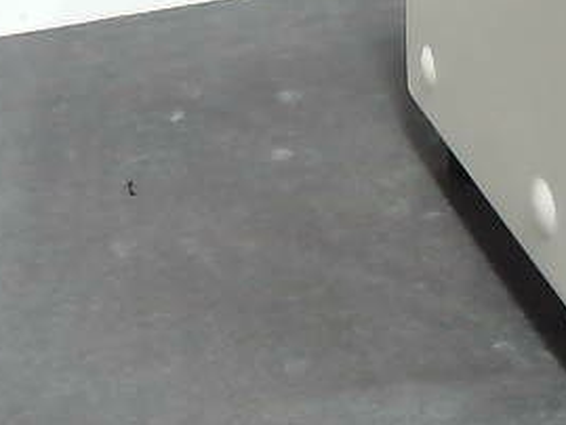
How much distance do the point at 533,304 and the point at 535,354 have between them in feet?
0.095

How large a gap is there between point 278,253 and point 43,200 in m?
0.134

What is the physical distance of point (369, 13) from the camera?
648 mm

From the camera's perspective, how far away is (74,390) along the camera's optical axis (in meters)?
0.332

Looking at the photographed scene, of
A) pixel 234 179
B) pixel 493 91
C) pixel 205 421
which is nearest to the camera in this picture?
pixel 205 421

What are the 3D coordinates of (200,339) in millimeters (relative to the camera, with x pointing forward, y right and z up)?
(350, -30, -47)

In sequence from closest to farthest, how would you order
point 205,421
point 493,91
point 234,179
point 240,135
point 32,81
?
point 205,421
point 493,91
point 234,179
point 240,135
point 32,81

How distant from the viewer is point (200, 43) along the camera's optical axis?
63.7 centimetres

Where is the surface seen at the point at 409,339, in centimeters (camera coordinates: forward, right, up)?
(33.8, 4.4, -4.5)

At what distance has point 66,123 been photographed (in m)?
0.545

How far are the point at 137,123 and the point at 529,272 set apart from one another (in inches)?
9.89

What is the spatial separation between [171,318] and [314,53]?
0.278 metres

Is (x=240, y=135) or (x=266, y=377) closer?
(x=266, y=377)

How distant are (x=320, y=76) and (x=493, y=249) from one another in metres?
0.209

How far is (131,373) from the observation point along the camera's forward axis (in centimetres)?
33.7

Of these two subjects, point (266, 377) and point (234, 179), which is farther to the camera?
point (234, 179)

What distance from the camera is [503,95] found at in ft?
1.074

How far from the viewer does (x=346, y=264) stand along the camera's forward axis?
387 mm

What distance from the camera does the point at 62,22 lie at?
69.7 centimetres

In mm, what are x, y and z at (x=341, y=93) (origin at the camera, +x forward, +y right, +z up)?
(537, 32, 65)

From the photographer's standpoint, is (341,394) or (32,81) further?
(32,81)

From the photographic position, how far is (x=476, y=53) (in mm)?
350

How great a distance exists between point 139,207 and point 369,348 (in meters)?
0.157
